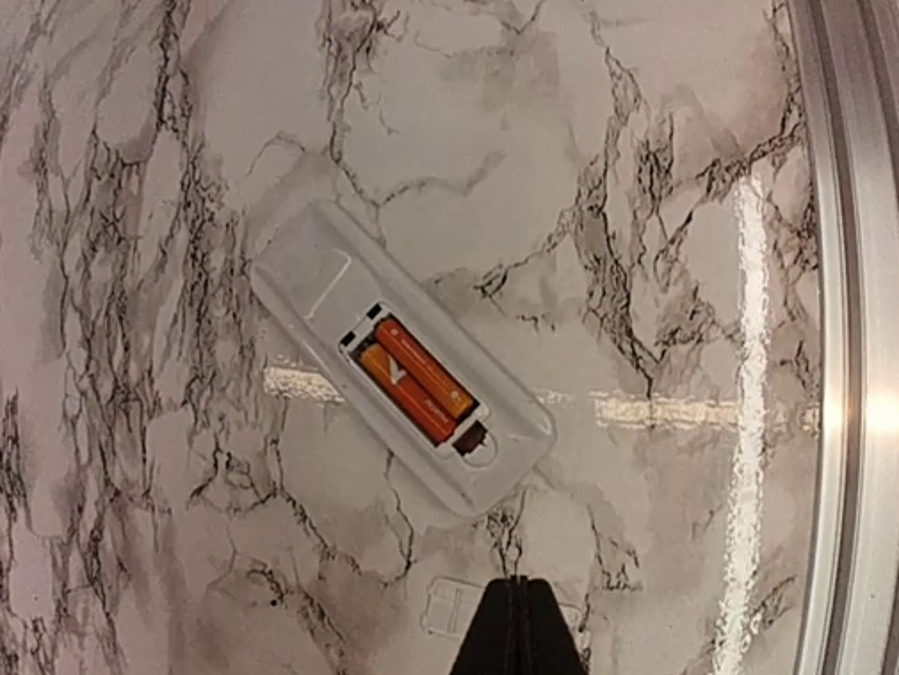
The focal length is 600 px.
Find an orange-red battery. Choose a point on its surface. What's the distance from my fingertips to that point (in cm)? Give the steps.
Where the fingertips would meet: at (519, 604), depth ≈ 9.3 cm
Orange-red battery: at (401, 387), depth ≈ 20.4 cm
Ahead = object depth - fingertip depth = 20.4 - 9.3 = 11.1 cm
Right of the fingertips ≈ -4.0 cm
Down from the fingertips ≈ -2.0 cm
Distance = √(ahead² + right² + down²) = √(11.1² + (-4.0)² + (-2.0)²) = 12.0 cm
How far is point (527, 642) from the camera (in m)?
0.071
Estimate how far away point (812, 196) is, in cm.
22.3
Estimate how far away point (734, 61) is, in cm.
23.9
